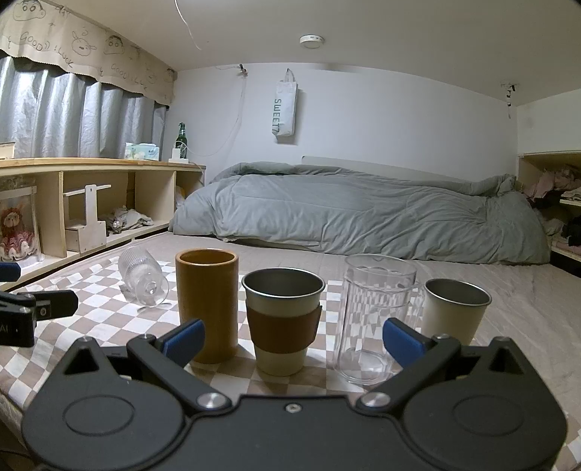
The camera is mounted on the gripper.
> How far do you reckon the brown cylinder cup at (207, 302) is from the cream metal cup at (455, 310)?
262 mm
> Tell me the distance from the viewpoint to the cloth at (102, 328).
320 mm
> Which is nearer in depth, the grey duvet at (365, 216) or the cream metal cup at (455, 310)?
the cream metal cup
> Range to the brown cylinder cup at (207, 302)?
281 mm
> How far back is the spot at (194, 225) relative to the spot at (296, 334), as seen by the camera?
916 mm
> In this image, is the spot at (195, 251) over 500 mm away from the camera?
no
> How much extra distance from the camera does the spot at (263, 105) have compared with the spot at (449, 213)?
298 mm
